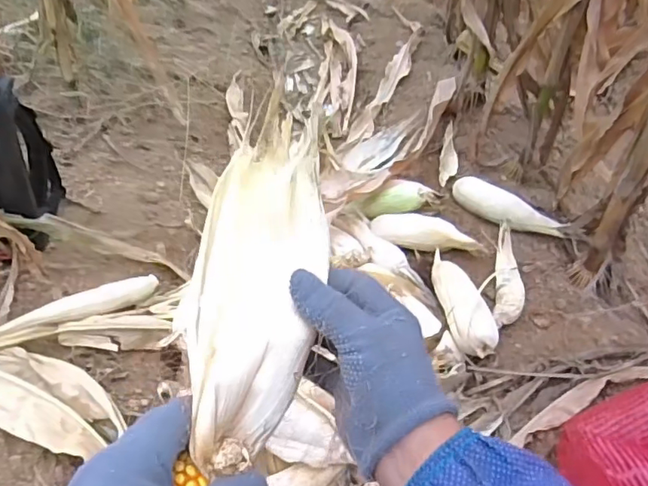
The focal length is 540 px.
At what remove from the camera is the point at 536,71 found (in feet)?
3.95

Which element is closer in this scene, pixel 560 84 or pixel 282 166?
pixel 282 166

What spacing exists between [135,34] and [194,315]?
96.9 cm

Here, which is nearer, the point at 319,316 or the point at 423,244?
the point at 319,316

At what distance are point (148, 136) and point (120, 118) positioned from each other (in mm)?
74

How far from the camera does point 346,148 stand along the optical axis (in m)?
1.40

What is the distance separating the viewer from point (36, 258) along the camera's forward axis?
31.07 inches

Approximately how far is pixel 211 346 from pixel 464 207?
86.0 cm

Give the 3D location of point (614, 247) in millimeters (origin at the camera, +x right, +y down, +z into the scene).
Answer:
(507, 8, 932)

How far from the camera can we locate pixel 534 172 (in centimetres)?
122.5

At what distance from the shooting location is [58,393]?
0.70 metres

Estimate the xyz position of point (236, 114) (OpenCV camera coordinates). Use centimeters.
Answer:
(-21.8, -32.3, 139.1)

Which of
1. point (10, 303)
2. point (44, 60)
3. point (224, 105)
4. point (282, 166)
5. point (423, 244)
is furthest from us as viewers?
point (224, 105)

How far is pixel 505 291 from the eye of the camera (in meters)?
0.89

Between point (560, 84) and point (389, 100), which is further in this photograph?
point (389, 100)

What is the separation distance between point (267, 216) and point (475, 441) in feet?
0.59

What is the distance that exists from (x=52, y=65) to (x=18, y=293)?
58.2 centimetres

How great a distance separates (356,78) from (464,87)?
1.284 ft

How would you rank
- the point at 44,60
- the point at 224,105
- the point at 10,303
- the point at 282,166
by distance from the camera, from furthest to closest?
the point at 224,105 → the point at 44,60 → the point at 10,303 → the point at 282,166

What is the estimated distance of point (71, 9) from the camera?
128.1cm

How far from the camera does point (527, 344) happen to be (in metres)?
0.85

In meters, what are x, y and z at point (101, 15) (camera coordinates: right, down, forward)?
(-0.513, -0.525, 1.299)

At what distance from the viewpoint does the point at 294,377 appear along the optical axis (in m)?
0.32
